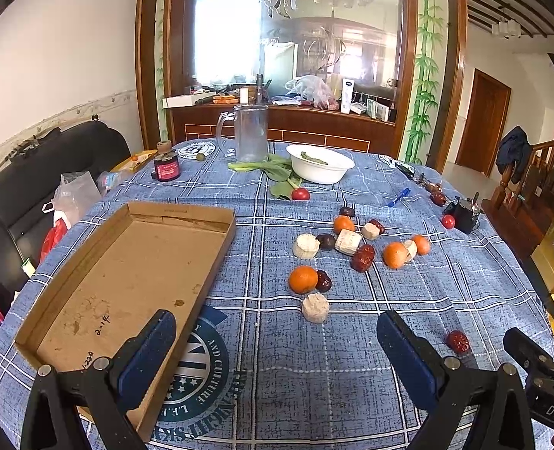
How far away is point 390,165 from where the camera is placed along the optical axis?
0.63 meters

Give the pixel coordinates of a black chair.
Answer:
(26, 182)

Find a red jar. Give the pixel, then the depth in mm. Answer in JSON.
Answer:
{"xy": [166, 166], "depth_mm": 482}

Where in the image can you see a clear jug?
[251,133]

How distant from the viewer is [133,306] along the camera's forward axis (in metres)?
0.23

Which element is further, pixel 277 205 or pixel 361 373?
pixel 277 205

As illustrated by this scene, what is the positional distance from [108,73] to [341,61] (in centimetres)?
146.3

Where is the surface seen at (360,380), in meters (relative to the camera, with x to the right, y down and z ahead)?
(0.078, 0.143, 0.177)

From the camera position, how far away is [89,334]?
0.604 feet

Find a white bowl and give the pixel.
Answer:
[319,162]

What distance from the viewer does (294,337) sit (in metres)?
0.22

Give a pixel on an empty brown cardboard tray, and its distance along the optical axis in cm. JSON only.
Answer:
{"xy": [123, 275], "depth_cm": 26.4}

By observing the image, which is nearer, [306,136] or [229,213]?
[229,213]

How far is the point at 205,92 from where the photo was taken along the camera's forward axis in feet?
3.70

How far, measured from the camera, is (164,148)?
46.0 centimetres

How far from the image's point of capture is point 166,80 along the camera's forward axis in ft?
3.53

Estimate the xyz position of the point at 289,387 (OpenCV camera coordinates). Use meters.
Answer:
(0.011, 0.141, 0.173)

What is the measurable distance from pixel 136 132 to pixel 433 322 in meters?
1.84

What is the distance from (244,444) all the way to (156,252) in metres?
0.27

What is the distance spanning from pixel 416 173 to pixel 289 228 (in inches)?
20.04

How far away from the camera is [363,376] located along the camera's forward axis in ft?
0.59

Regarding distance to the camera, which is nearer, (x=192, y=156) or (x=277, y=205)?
(x=277, y=205)
